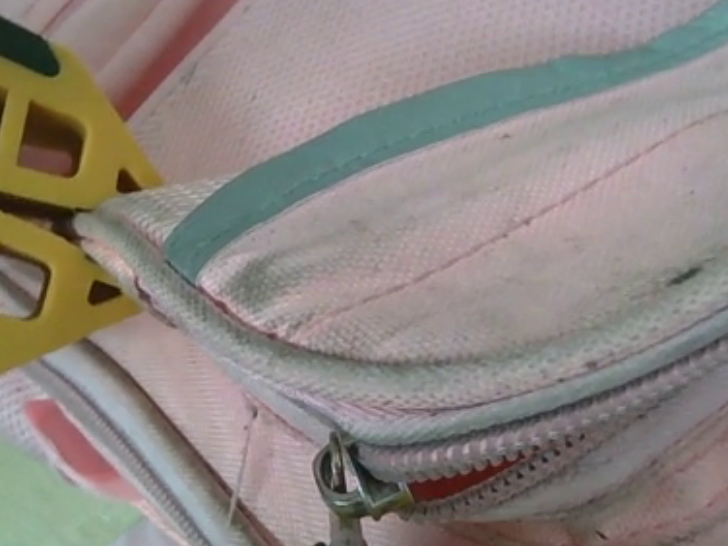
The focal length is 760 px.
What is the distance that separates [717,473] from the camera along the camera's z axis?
0.129m

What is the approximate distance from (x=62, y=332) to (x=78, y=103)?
36 mm

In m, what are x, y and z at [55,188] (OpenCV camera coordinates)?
(-0.046, -0.012, 0.114)

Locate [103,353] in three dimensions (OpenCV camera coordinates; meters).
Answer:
(-0.046, 0.014, 0.133)

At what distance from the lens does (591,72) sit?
147 mm

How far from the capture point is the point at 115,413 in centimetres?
13.1

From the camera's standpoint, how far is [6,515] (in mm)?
293

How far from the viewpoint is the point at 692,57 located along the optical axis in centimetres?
14.4

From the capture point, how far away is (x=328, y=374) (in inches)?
3.89

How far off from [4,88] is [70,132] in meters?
0.012

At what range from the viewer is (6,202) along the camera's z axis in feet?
0.365

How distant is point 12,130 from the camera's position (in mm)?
112

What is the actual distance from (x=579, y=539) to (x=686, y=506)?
0.019 m

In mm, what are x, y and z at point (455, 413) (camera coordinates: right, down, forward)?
(12, 18, 97)

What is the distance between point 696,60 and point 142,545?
22.8 cm

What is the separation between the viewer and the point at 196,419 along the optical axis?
13.1 centimetres

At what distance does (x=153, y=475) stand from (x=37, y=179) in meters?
0.052

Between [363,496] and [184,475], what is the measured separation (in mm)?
46
